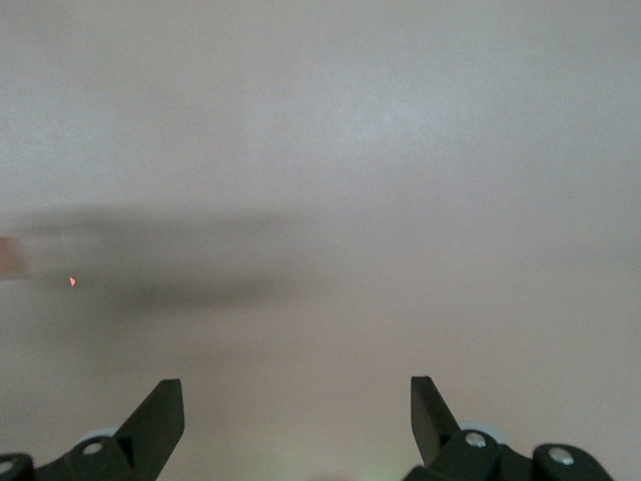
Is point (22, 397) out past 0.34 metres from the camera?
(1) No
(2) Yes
(2)

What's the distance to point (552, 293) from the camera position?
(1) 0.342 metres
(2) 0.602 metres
(2)

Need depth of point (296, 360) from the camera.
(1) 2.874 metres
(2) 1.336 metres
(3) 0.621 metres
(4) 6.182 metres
(3)

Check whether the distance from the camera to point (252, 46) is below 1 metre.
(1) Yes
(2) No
(1)

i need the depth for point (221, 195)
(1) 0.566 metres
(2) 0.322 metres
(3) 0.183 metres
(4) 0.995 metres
(1)

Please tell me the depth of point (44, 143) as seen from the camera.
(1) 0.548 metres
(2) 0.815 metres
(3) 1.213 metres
(1)

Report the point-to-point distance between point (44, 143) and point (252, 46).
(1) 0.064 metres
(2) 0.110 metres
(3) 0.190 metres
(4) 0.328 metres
(4)

